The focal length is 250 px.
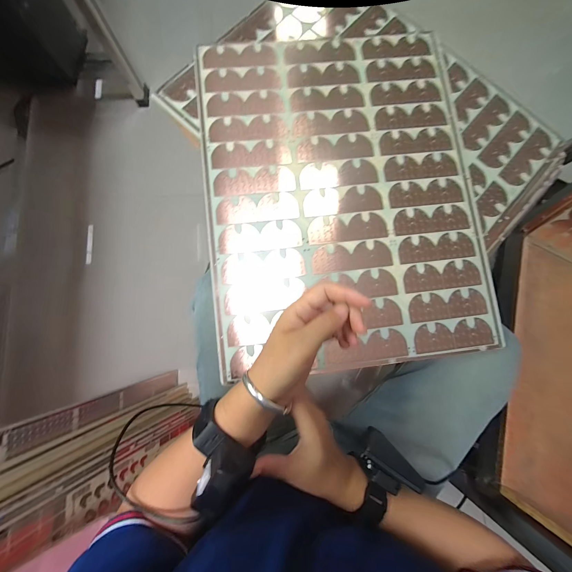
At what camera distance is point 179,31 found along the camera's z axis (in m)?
1.418

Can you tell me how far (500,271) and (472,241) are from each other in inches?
14.05

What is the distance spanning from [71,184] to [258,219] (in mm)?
911

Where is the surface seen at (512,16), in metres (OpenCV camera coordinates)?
(1.246, -1.486, 1.380)

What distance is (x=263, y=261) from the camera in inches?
13.97

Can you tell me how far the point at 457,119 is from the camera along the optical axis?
395 mm

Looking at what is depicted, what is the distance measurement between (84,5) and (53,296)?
0.785m

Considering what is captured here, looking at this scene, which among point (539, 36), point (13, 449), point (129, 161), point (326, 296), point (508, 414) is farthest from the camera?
point (539, 36)

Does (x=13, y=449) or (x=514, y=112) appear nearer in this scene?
(x=13, y=449)

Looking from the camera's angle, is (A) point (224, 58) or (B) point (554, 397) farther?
(B) point (554, 397)

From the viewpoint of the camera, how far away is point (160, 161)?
957 mm

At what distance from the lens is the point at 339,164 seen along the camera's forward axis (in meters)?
0.375

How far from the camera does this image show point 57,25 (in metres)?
0.669

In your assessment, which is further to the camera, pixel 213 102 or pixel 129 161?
pixel 129 161

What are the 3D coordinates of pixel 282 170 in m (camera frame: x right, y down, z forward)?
(-0.005, -0.172, 0.371)

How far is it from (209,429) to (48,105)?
1.105 metres

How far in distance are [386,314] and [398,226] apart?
131 mm

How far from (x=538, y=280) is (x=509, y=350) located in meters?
0.350

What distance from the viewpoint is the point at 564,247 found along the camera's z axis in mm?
586

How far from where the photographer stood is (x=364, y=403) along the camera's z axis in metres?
0.483

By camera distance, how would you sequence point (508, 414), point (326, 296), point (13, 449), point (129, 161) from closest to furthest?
point (326, 296) < point (13, 449) < point (508, 414) < point (129, 161)

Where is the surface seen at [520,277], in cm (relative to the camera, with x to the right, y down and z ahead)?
(53.3, -1.9, 56.9)

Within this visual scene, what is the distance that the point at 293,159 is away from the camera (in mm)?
374
